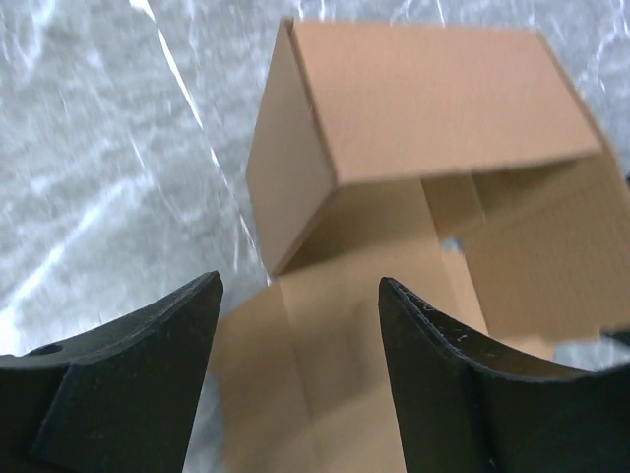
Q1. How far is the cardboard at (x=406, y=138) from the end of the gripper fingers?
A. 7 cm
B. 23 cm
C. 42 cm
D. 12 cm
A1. A

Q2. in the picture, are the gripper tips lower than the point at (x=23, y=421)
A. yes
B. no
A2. B

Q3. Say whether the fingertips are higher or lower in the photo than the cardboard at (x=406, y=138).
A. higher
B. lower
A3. B

